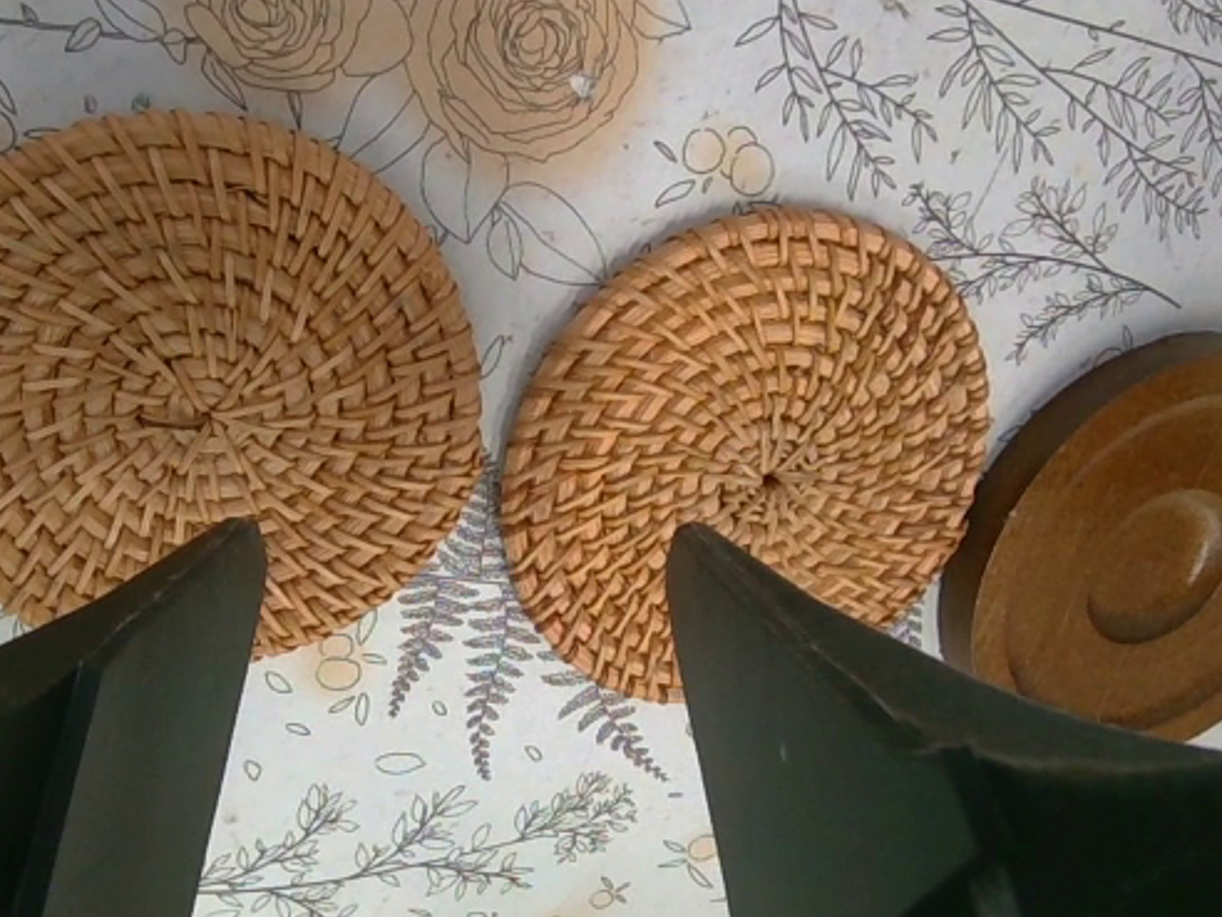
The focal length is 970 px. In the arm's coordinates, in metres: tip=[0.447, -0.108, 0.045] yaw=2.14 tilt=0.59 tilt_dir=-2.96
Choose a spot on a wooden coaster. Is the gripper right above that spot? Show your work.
Wooden coaster: at (1106, 585)
Going straight down, the gripper lands at: (425, 472)
Error right in the image ≈ 0.161 m
Error up in the image ≈ -0.044 m
Image right, in the arm's axes = (cos(yaw), sin(yaw)) = (cos(2.14), sin(2.14)) = (-0.539, 0.842)
Image up, in the arm's axes = (-sin(yaw), cos(yaw)) = (-0.842, -0.539)
Move = error right × image right + error up × image up = 0.161 × (-0.539, 0.842) + (-0.044) × (-0.842, -0.539) = (-0.050, 0.159) m
New position = tip + move = (0.447, -0.108) + (-0.050, 0.159) = (0.397, 0.051) m
Length of the move = √((-0.050)² + 0.159²) = 0.167 m
Lined up (within 0.02 m)? 0.167 ≥ 0.02, so no
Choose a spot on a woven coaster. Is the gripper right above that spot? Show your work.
Woven coaster: at (773, 381)
Going straight down, the gripper lands at: (425, 472)
Error right in the image ≈ 0.070 m
Error up in the image ≈ 0.012 m
Image right, in the arm's axes = (cos(yaw), sin(yaw)) = (cos(2.14), sin(2.14)) = (-0.539, 0.842)
Image up, in the arm's axes = (-sin(yaw), cos(yaw)) = (-0.842, -0.539)
Move = error right × image right + error up × image up = 0.070 × (-0.539, 0.842) + 0.012 × (-0.842, -0.539) = (-0.048, 0.052) m
New position = tip + move = (0.447, -0.108) + (-0.048, 0.052) = (0.399, -0.056) m
Length of the move = √((-0.048)² + 0.052²) = 0.071 m
Lined up (within 0.02 m)? 0.071 ≥ 0.02, so no
